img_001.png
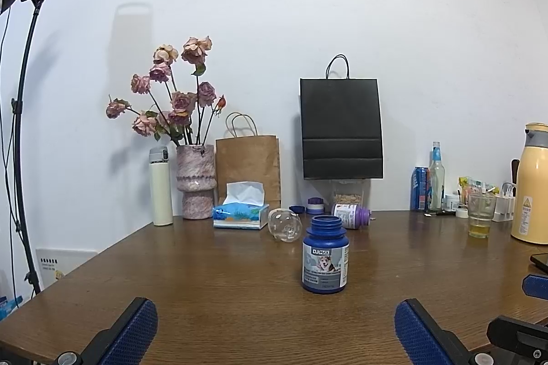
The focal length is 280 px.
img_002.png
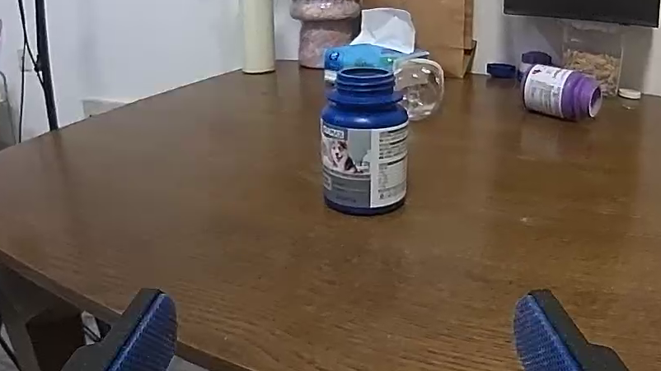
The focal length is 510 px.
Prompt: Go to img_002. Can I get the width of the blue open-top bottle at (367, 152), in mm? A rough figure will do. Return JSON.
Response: {"answer_mm": 61}

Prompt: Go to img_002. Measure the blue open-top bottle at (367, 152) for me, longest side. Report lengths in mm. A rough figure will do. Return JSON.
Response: {"answer_mm": 105}

